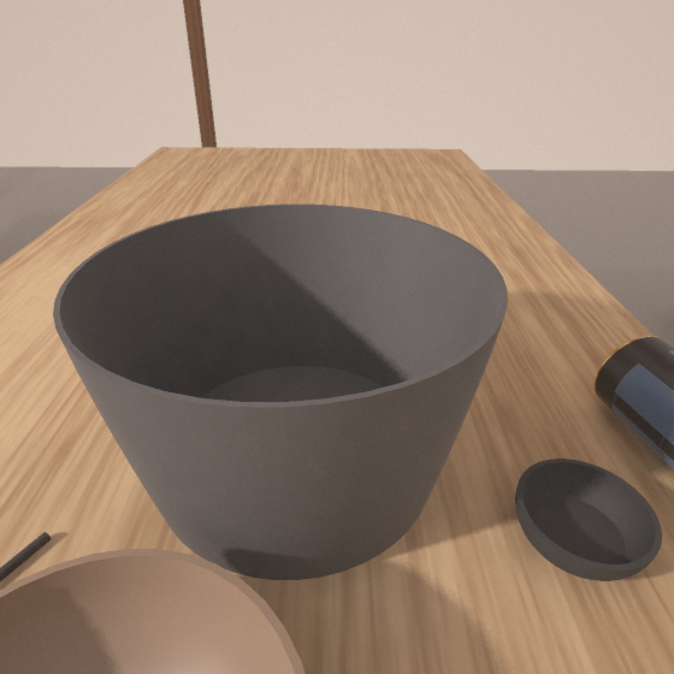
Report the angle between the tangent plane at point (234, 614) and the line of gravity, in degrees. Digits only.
23
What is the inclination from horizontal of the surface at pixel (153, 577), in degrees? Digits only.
72
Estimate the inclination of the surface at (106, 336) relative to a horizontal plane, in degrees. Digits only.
81
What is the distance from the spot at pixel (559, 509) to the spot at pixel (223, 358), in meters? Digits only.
0.22
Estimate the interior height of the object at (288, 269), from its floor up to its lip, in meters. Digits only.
0.11
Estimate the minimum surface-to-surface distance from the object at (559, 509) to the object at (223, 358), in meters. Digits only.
0.04
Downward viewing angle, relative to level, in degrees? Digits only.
32
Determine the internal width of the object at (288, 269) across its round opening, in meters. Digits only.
0.19
